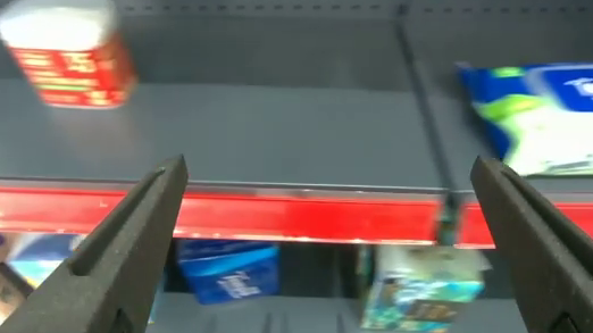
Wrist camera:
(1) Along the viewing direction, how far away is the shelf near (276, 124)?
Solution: Approx. 35.2 centimetres.
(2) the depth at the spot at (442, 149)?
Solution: Approx. 32.7 centimetres.
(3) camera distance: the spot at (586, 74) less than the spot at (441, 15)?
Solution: Yep.
